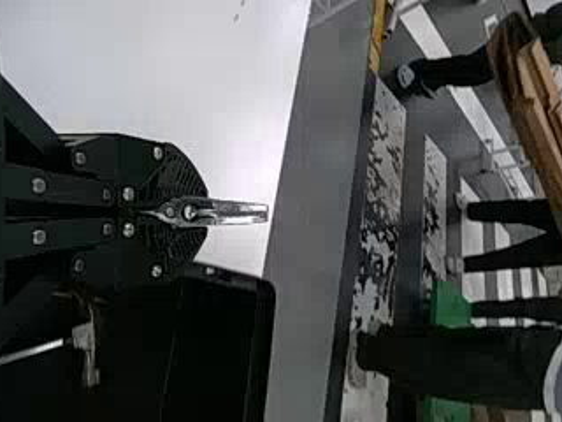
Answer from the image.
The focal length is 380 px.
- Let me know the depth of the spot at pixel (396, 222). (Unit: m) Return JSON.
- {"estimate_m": 2.37}
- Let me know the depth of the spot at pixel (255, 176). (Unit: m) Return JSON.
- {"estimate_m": 0.57}
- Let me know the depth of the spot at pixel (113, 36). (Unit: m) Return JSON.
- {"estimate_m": 0.45}
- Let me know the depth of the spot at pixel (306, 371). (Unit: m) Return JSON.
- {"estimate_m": 1.60}
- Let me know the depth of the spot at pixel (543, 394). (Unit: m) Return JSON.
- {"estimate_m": 1.21}
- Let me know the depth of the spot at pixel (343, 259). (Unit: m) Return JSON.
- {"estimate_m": 1.91}
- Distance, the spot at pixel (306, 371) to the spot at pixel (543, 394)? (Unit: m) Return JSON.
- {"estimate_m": 0.88}
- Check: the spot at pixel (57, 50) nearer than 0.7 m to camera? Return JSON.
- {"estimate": true}
